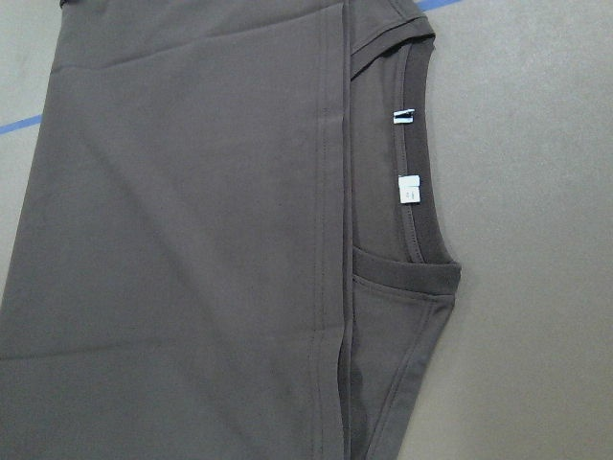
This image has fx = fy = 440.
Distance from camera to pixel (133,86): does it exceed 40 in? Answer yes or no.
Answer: no
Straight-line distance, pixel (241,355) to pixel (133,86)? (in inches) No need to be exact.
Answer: 11
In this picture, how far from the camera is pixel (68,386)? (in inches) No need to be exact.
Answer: 13
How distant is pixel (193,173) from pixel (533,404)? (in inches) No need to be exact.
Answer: 11
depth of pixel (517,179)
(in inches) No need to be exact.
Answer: 11
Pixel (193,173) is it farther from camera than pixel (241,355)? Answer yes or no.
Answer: yes
